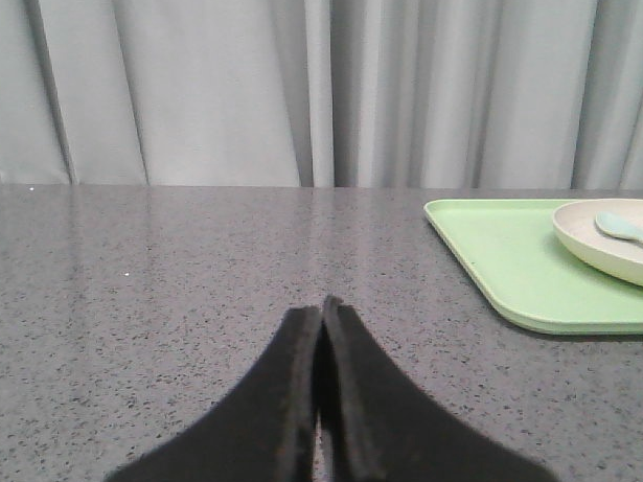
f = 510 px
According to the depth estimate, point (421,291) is 38 cm from the camera.
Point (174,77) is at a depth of 61 cm.
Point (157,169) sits 65 cm from the camera.
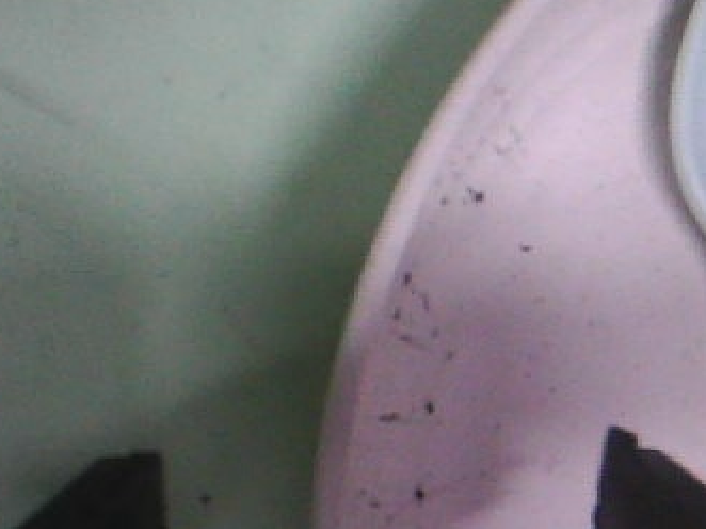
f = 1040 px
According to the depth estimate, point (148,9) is 13 cm from the camera.
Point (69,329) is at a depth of 13 cm.
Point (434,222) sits 14 cm from the camera.
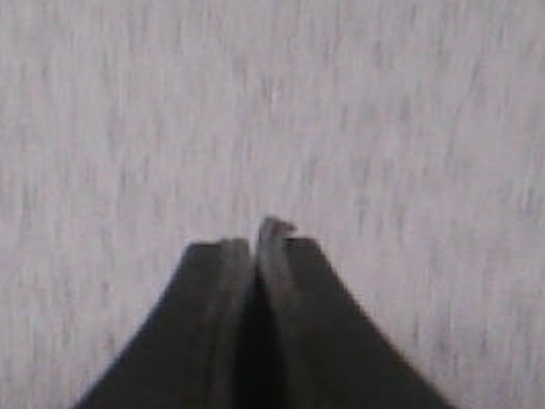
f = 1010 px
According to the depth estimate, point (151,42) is 27 cm from the camera.
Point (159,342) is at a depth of 9 cm.
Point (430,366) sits 23 cm from the camera.
